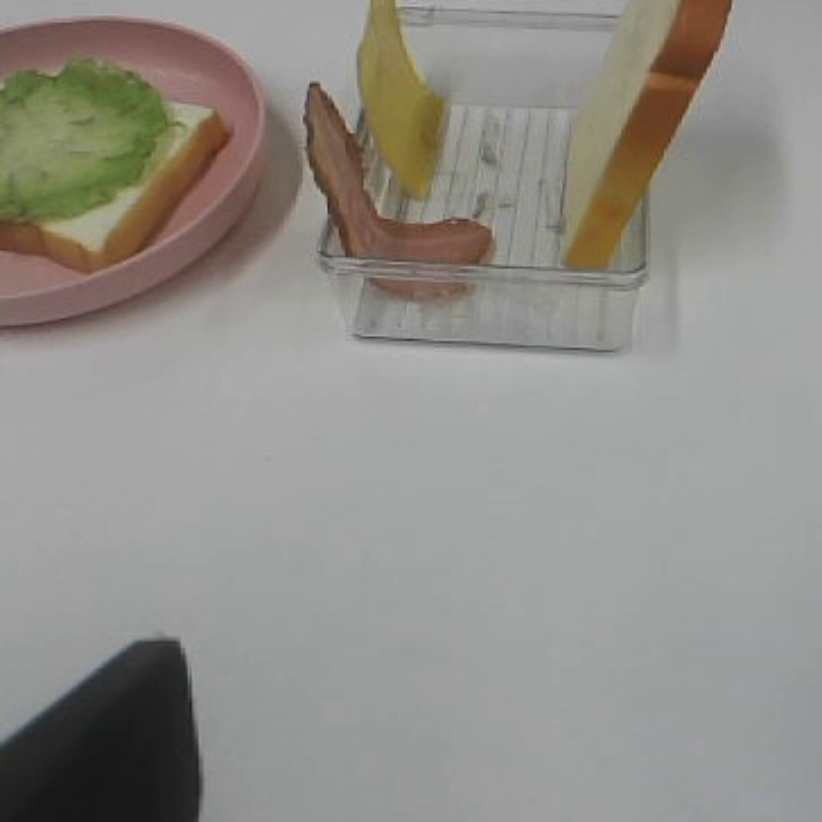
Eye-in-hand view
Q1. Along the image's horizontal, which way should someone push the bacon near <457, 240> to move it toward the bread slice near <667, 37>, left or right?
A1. Right.

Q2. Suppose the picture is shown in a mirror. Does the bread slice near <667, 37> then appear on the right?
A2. No.

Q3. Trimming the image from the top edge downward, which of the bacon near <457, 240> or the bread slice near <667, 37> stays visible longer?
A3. The bacon.

